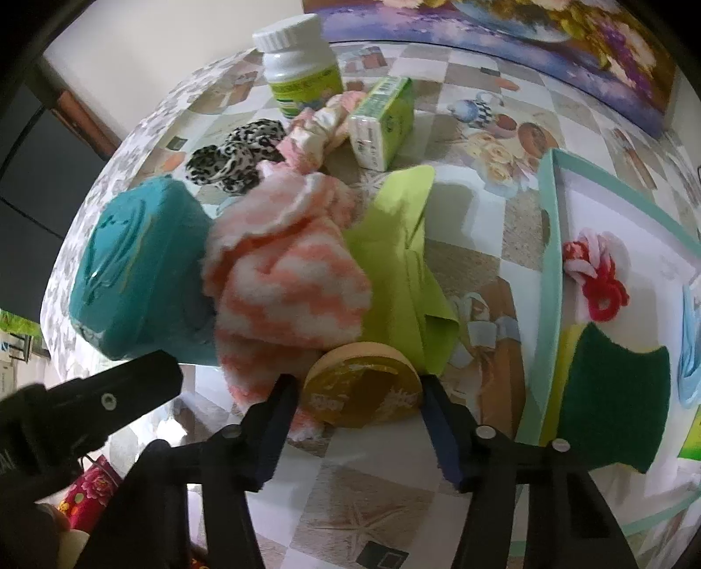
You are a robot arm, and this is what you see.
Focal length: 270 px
1. Roughly how far is point (435, 129) from point (365, 209) in the actual scene, in cm?
10.0
2. Roughly how far is point (351, 350) from point (331, 88) in the actual scene, in cm?
19.9
3. Roughly how far is point (306, 85) from point (476, 248) in the actual scene, in cm?
17.0
4. distance from camera to point (365, 209), in cm?
16.2
5. Along the viewing direction, how far away is point (351, 350), in cm?
10.0
6. Need the farther of point (306, 85) and point (409, 288) from the camera.
point (306, 85)
